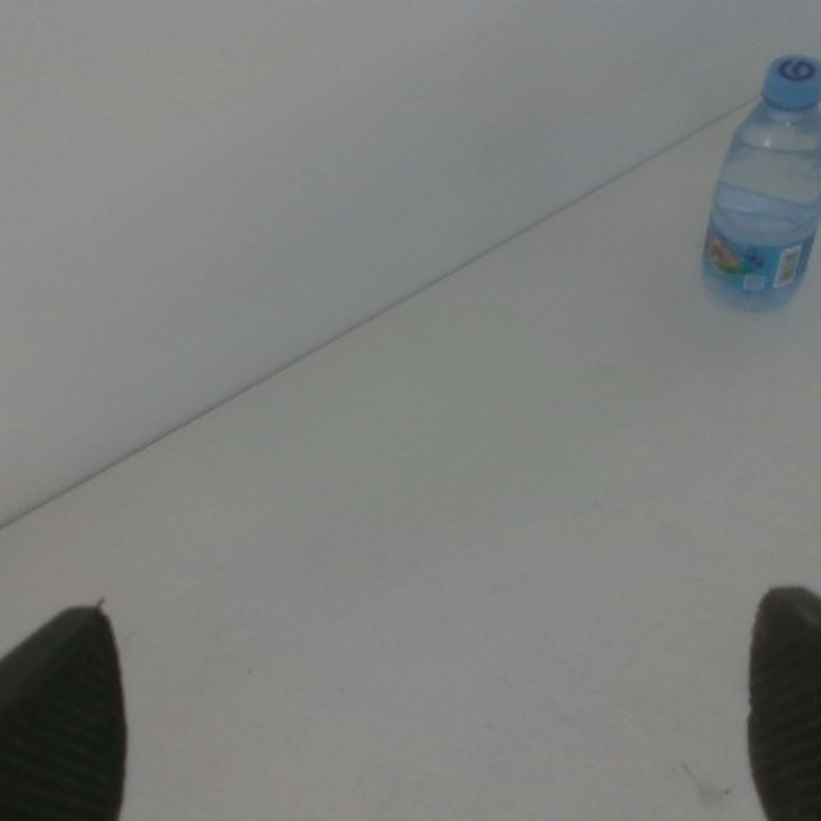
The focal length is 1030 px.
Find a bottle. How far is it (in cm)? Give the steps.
Pixel: (776, 160)
Edge pixels: (740, 303), (807, 57)
Apparent size = sqrt((807 - 740)^2 + (303 - 57)^2) = 255 px
True size: about 15.1 cm
Depth = focal length * true size / apparent size = 1030 * 15.1 / 255 = 61.0 cm
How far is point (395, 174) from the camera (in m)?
0.665
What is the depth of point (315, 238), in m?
0.661
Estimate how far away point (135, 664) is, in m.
0.591
